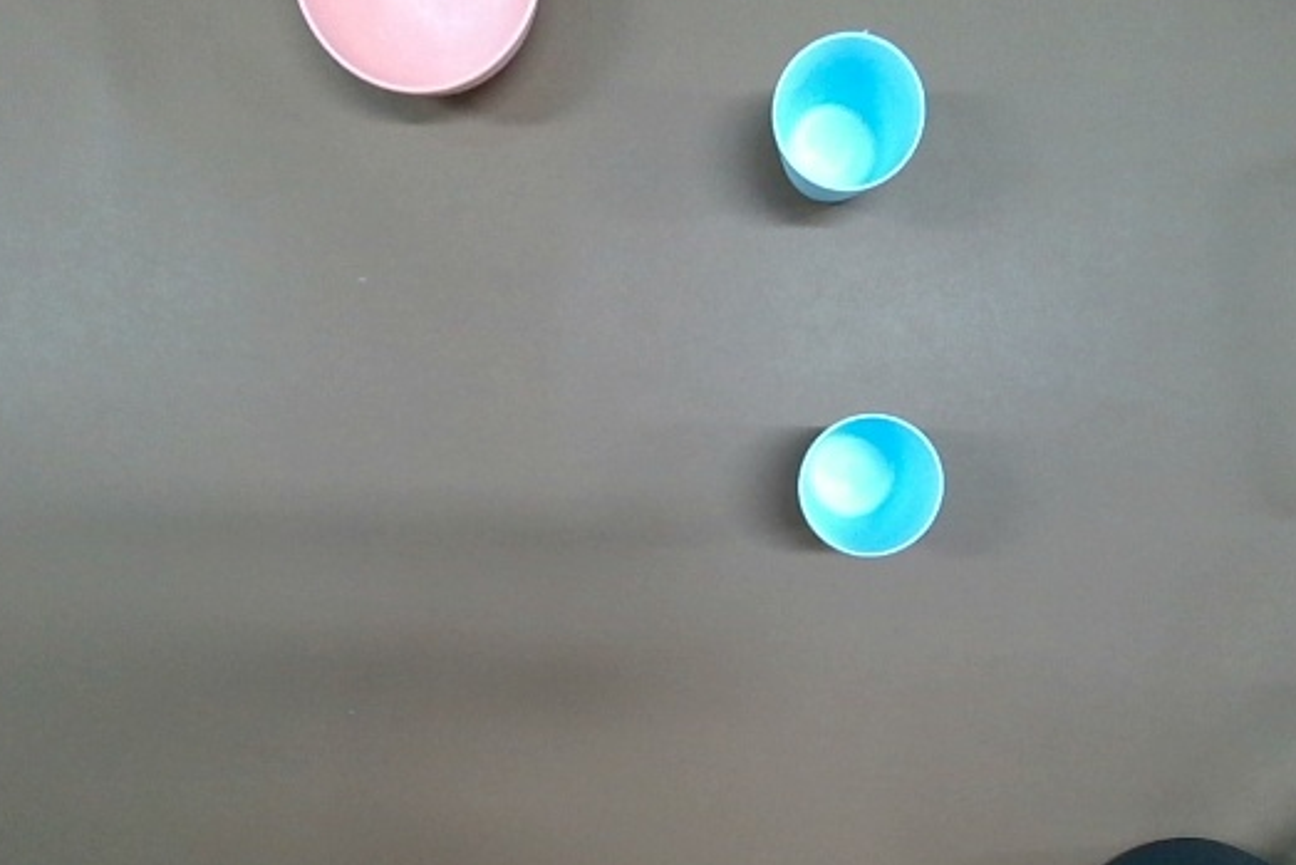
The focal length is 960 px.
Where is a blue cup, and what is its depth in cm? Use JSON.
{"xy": [851, 95], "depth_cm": 53.7}
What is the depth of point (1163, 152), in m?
0.548
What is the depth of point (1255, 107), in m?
0.541
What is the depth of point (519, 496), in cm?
60.5
